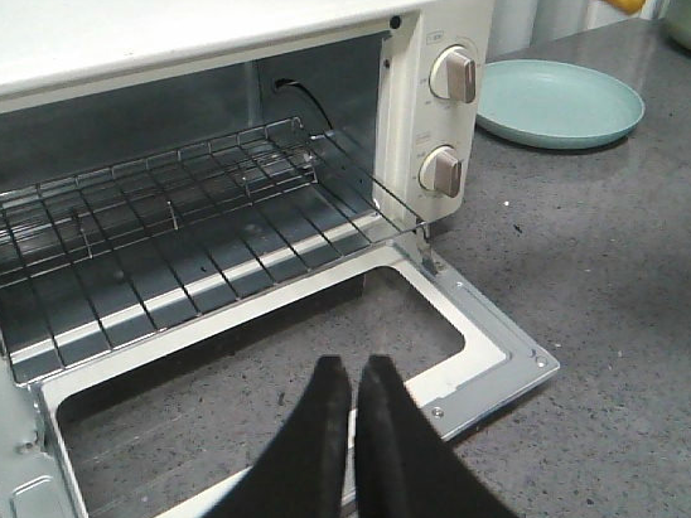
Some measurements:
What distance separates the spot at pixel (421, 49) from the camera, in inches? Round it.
14 inches
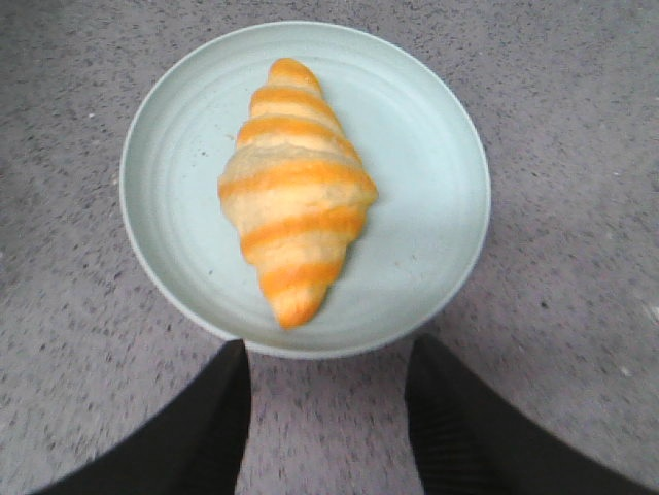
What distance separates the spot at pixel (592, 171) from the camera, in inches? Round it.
13 inches
